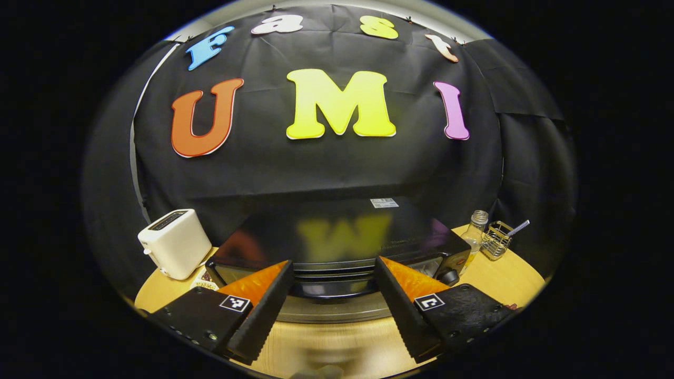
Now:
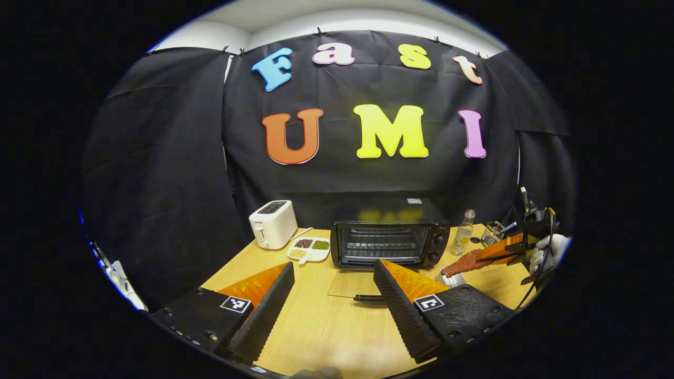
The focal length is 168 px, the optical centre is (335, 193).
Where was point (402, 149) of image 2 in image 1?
[357, 124]
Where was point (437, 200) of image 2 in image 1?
[414, 199]
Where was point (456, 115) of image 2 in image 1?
[430, 86]
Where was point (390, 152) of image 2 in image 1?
[339, 130]
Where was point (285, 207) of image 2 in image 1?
[181, 219]
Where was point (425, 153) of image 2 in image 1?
[391, 131]
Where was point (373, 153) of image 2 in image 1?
[312, 131]
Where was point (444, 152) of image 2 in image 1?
[417, 131]
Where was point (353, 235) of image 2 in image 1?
hidden
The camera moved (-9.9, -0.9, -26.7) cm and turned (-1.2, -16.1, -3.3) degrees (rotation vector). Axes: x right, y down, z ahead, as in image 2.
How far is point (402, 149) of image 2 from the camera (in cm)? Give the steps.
In image 1: (357, 124)
Lens distortion: too large to triangulate
Estimated depth ~ 68.9 cm
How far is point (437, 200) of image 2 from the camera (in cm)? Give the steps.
In image 1: (414, 199)
Lens distortion: too large to triangulate
Estimated depth ~ 70.5 cm
